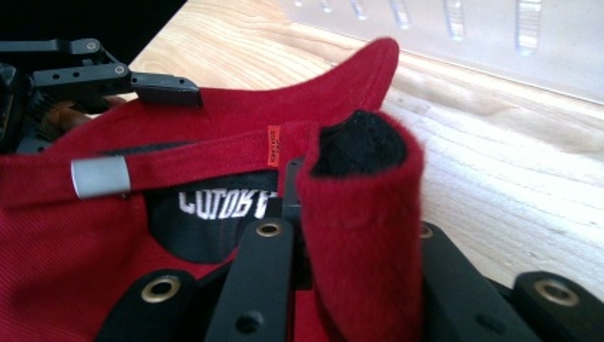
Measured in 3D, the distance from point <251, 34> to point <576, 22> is 29.3 cm.
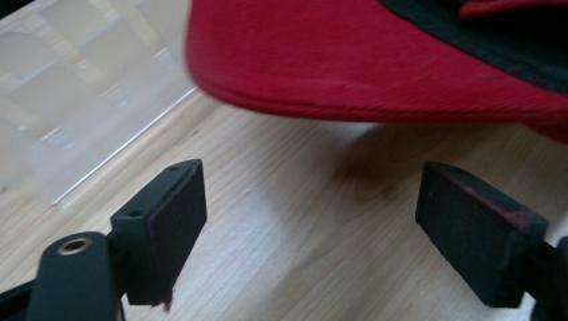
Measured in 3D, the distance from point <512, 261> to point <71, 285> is 9.0 cm.
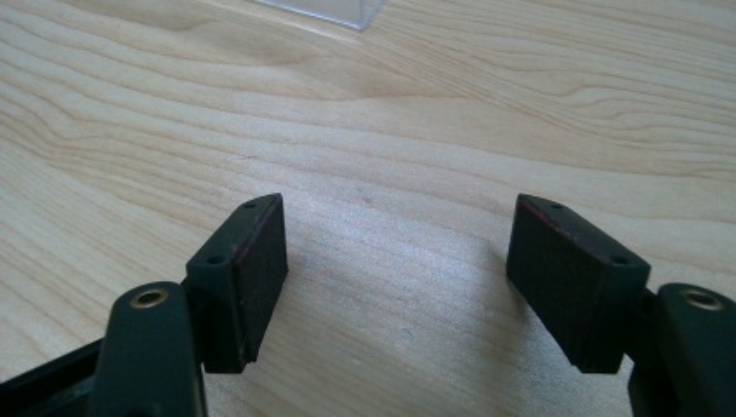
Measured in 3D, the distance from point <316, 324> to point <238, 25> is 12.9 cm.
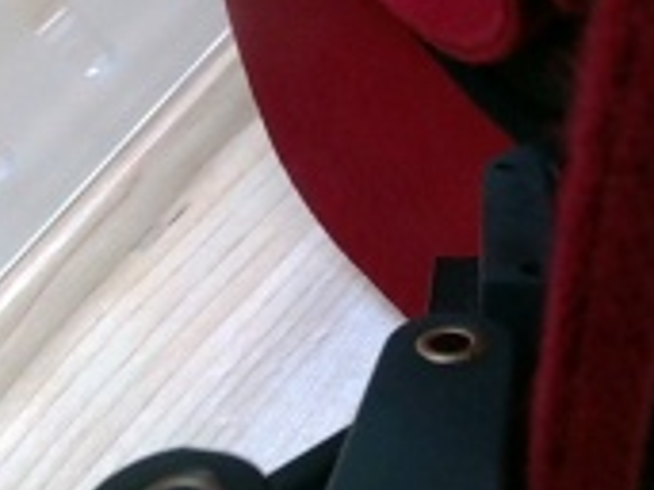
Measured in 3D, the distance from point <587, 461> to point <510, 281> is 2.3 cm.
